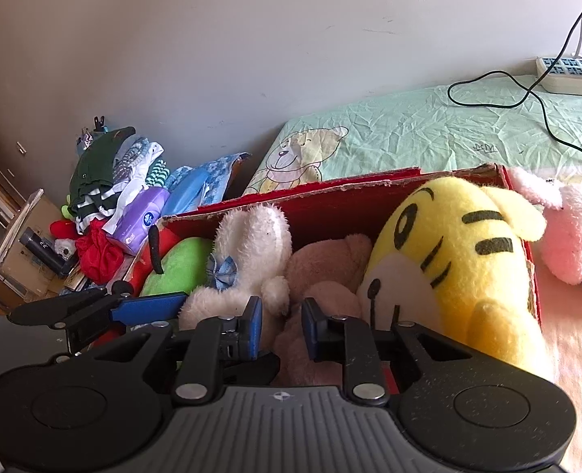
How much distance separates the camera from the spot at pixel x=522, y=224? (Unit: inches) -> About 3.7 in.
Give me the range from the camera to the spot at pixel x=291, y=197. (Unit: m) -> About 0.206 m.
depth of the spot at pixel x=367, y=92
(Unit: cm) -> About 53.3 cm.
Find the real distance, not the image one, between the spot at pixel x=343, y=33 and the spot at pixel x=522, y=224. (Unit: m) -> About 0.508 m.
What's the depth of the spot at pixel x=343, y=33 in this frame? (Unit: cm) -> About 45.2 cm.
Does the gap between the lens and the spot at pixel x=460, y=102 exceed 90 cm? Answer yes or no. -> No.
